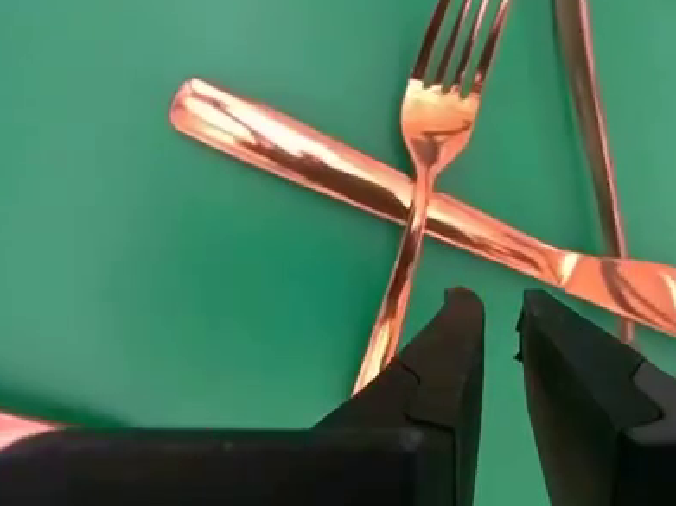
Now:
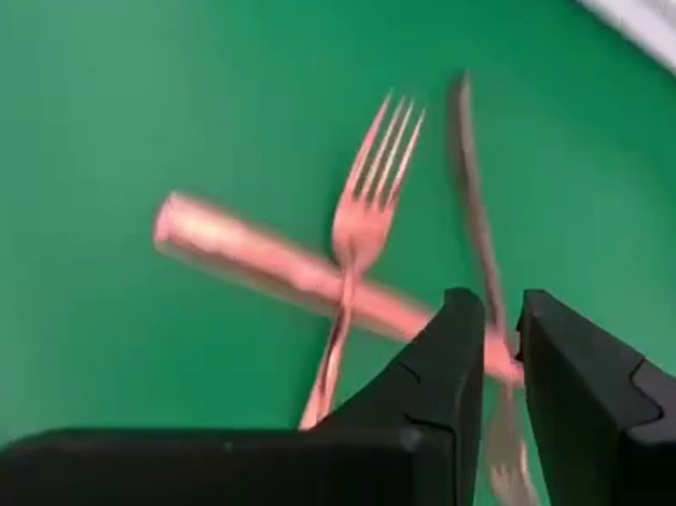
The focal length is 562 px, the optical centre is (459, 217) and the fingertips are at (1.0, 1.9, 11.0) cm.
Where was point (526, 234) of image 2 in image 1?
[654, 124]
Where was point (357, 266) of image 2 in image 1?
[430, 169]
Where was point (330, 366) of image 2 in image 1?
[400, 296]
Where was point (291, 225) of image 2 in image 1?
[350, 111]
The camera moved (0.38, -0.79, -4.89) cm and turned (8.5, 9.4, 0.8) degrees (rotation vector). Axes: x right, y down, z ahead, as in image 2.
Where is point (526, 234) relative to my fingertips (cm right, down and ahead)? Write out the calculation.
Match in image 1: (654, 124)
Lens distortion: small
Without the rotation = (654, 124) rotated by (-8.5, -9.4, -0.8) degrees = (553, 209)
Disparity in x = 553 − 526 = 27 px
Pixels from centre = 553 − 459 = 94 px
Depth = (focal length × move right − pixels from centre × move ahead) / disparity = (562 × 0.38 − 94 × (-4.89)) / 27 = (213.56 − (-459.66)) / 27 = 673.22 / 27 = 24.9 cm
Right of the camera = (x − centre x) × depth / focal length = (526 − 459) × 24.9 / 562 = 3.0 cm
Down from the camera = (y − centre y) × depth / focal length = (234 − 217) × 24.9 / 562 = 0.8 cm
From the fingertips = (right, down, depth) − fingertips = (3.0, 0.8, 24.9) − (1.0, 1.9, 11.0) = (2.0, -1.1, 13.9) cm
Between the fingers? no
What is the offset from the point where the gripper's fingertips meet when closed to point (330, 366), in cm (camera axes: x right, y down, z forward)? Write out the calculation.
Match in image 1: (400, 296)
Lens distortion: small
Without the rotation = (400, 296) rotated by (-8.5, -9.4, -0.8) degrees = (302, 389)
Disparity in x = 302 − 330 = -28 px
Pixels from centre = 302 − 459 = -157 px
Depth = (focal length × move right − pixels from centre × move ahead) / disparity = (562 × 0.38 − (-157) × (-4.89)) / (-28) = (213.56 − 767.73) / (-28) = -554.17 / (-28) = 19.8 cm
Right of the camera = (x − centre x) × depth / focal length = (330 − 459) × 19.8 / 562 = -4.5 cm
Down from the camera = (y − centre y) × depth / focal length = (366 − 217) × 19.8 / 562 = 5.2 cm
From the fingertips = (right, down, depth) − fingertips = (-4.5, 5.2, 19.8) − (1.0, 1.9, 11.0) = (-5.5, 3.3, 8.8) cm
Between the fingers? no
